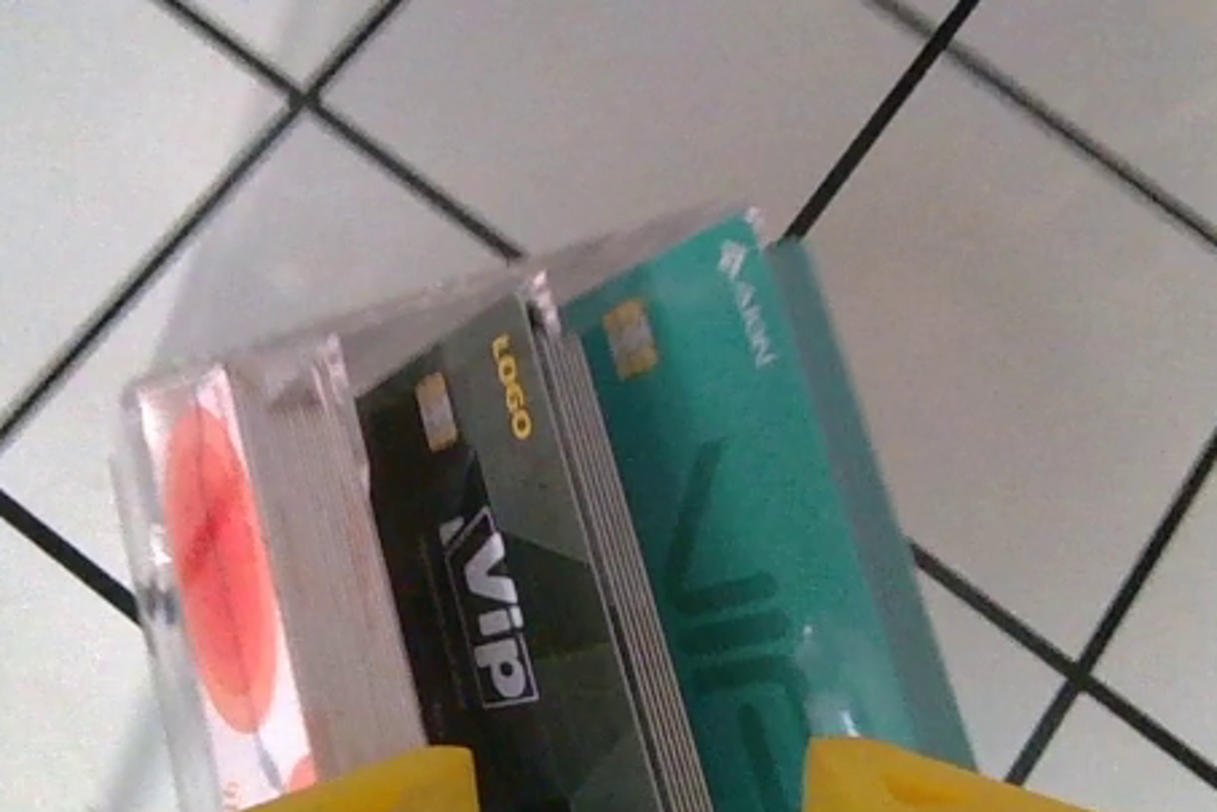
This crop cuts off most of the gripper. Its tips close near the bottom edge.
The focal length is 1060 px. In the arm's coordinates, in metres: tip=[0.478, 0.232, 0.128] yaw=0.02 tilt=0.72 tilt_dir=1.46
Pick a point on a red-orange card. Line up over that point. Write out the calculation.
Red-orange card: at (229, 572)
Spot straight below the gripper: (585, 754)
Offset right in the picture ≈ -0.053 m
Offset up in the picture ≈ 0.026 m
Picture right, in the arm's axes = (cos(yaw), sin(yaw)) = (cos(0.02), sin(0.02)) = (1.000, 0.020)
Picture up, in the arm's axes = (-sin(yaw), cos(yaw)) = (-0.020, 1.000)
Move = offset right · picture right + offset up · picture up = -0.053 · (1.000, 0.020) + 0.026 · (-0.020, 1.000) = (-0.054, 0.025) m
Target = tip + move = (0.478, 0.232) + (-0.054, 0.025) = (0.424, 0.257) m
Distance to move = √((-0.054)² + 0.025²) = 0.060 m
Lined up before moving (within 0.02 m)? 0.060 ≥ 0.02, so no
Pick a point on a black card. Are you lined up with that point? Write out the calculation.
Black card: at (475, 609)
Spot straight below the gripper: (585, 754)
Offset right in the picture ≈ -0.017 m
Offset up in the picture ≈ 0.021 m
Picture right, in the arm's axes = (cos(yaw), sin(yaw)) = (cos(0.02), sin(0.02)) = (1.000, 0.020)
Picture up, in the arm's axes = (-sin(yaw), cos(yaw)) = (-0.020, 1.000)
Move = offset right · picture right + offset up · picture up = -0.017 · (1.000, 0.020) + 0.021 · (-0.020, 1.000) = (-0.017, 0.021) m
Target = tip + move = (0.478, 0.232) + (-0.017, 0.021) = (0.461, 0.253) m
Distance to move = √((-0.017)² + 0.021²) = 0.027 m
Lined up (within 0.02 m)? 0.027 ≥ 0.02, so no
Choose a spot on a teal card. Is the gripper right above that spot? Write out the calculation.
Teal card: at (735, 531)
Spot straight below the gripper: (585, 754)
Offset right in the picture ≈ 0.021 m
Offset up in the picture ≈ 0.031 m
Picture right, in the arm's axes = (cos(yaw), sin(yaw)) = (cos(0.02), sin(0.02)) = (1.000, 0.020)
Picture up, in the arm's axes = (-sin(yaw), cos(yaw)) = (-0.020, 1.000)
Move = offset right · picture right + offset up · picture up = 0.021 · (1.000, 0.020) + 0.031 · (-0.020, 1.000) = (0.020, 0.031) m
Target = tip + move = (0.478, 0.232) + (0.020, 0.031) = (0.498, 0.263) m
Distance to move = √(0.020² + 0.031²) = 0.037 m
Lined up (within 0.02 m)? 0.037 ≥ 0.02, so no
